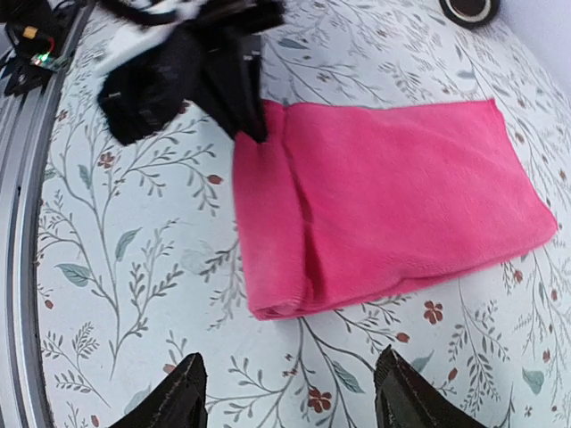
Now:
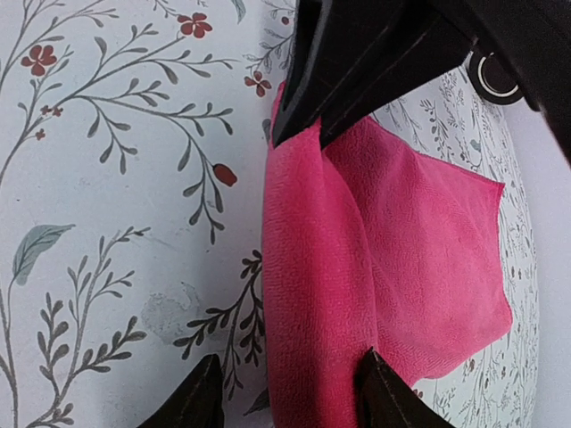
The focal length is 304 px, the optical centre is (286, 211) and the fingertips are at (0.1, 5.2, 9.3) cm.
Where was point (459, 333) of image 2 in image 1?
[466, 241]
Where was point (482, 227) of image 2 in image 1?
[482, 143]
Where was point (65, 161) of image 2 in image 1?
[132, 201]
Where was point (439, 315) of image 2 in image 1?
[426, 224]
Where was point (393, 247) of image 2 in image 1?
[351, 182]
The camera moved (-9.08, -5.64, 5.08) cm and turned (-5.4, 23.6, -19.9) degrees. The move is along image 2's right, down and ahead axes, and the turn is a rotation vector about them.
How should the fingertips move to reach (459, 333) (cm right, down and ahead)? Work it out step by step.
Same point in image 1: (466, 241)
Lens distortion: too large to triangulate
Depth ≈ 17.8 cm
Right of the camera ≈ 12.1 cm
Down from the camera ≈ 8.6 cm
Offset = (right, down, depth) − fingertips = (12.1, 8.6, 17.8) − (0.1, 5.2, 9.3) = (12.0, 3.4, 8.5) cm
Between the fingers? no
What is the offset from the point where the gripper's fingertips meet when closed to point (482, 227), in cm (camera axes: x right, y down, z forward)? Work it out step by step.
Same point in image 1: (482, 143)
Lens distortion: large, but it has little effect on this depth
With the camera's turn undone = (482, 143) rotated by (5.4, -23.6, 19.9) degrees = (352, 167)
Disparity in x = 352 − 482 = -130 px
Pixels from centre = 352 − 286 = 66 px
Depth = (focal length × move right − pixels from centre × move ahead) / disparity = (304 × (-9.08) − 66 × 5.08) / (-130) = (-2760.32 − 335.28) / (-130) = -3095.6 / (-130) = 23.8 cm
Right of the camera ≈ 17.8 cm
Down from the camera ≈ 1.5 cm
Offset = (right, down, depth) − fingertips = (17.8, 1.5, 23.8) − (0.1, 5.2, 9.3) = (17.7, -3.7, 14.5) cm
Between the fingers? no
